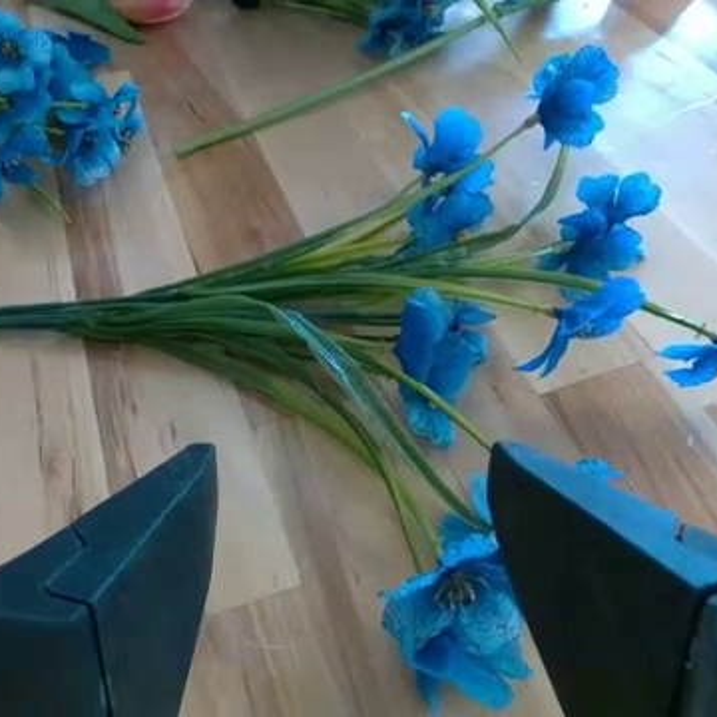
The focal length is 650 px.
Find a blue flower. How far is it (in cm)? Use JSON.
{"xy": [574, 82], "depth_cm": 20.2}
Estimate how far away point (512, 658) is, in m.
0.146
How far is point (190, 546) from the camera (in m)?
0.086
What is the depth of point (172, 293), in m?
0.221
